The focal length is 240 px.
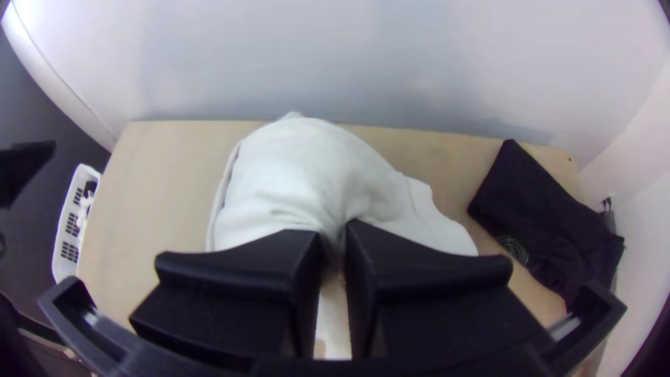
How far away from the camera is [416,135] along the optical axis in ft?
1.216

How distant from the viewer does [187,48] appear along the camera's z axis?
35.0 centimetres

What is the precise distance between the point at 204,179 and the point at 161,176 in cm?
14.1

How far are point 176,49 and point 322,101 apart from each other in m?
0.313

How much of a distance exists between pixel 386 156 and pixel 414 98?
0.118 meters

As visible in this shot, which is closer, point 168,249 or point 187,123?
point 168,249

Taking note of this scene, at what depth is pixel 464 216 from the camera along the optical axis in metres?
0.295

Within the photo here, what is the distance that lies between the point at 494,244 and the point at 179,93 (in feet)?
2.225

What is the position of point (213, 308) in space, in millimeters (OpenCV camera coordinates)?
(-22, 27, 33)

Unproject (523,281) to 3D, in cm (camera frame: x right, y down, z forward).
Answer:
(26.4, 17.1, 22.6)

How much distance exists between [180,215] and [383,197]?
40.6cm

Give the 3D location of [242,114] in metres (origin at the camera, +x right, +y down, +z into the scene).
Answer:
(-0.207, -0.101, 0.500)

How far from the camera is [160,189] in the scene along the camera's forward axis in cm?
40.8

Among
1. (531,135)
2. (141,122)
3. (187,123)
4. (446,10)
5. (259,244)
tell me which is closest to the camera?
(259,244)

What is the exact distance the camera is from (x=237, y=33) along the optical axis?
319 millimetres

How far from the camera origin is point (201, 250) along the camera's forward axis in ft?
1.093

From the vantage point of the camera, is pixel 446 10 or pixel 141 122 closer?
pixel 446 10

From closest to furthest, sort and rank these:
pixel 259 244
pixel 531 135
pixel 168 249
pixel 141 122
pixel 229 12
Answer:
pixel 259 244 → pixel 229 12 → pixel 168 249 → pixel 531 135 → pixel 141 122

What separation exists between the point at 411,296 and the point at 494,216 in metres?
0.294

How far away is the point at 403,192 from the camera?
13.2 centimetres

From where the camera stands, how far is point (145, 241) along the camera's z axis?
0.354m

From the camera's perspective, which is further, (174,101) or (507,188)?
(174,101)

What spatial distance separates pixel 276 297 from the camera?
3.6 centimetres
